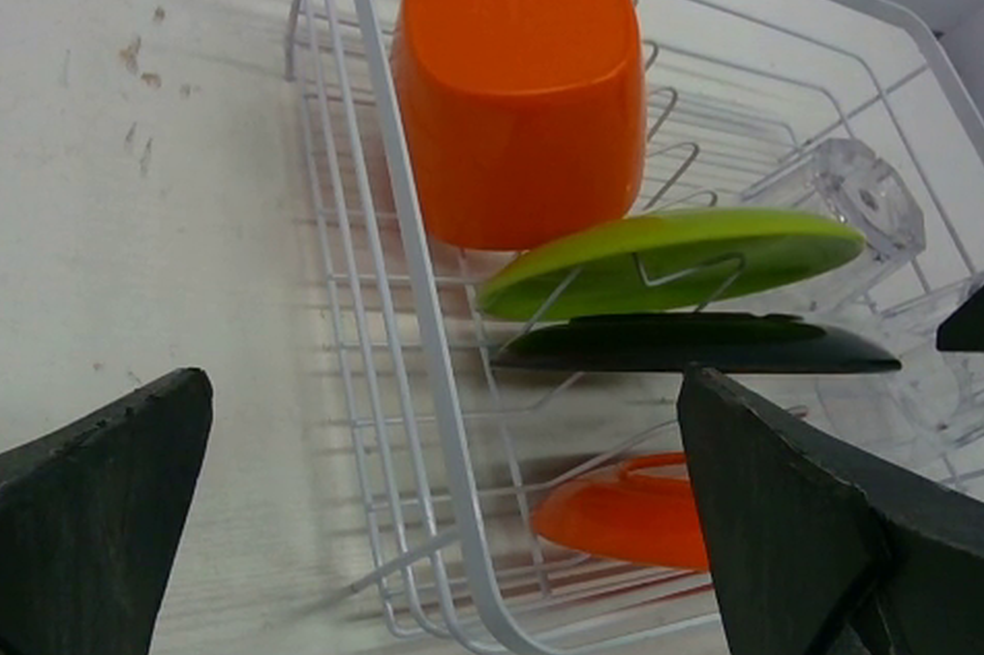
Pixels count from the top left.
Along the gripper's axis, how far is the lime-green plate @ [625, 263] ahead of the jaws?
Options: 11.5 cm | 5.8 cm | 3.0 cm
11.5 cm

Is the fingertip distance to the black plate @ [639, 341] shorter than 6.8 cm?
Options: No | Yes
No

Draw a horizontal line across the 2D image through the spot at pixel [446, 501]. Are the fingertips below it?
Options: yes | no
no

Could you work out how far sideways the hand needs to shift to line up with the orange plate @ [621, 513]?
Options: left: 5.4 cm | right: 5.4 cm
right: 5.4 cm

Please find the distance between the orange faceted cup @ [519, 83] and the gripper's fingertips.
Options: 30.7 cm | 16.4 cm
16.4 cm

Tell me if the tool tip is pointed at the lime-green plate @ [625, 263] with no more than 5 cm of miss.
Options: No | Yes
No

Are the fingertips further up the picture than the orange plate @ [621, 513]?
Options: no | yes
yes

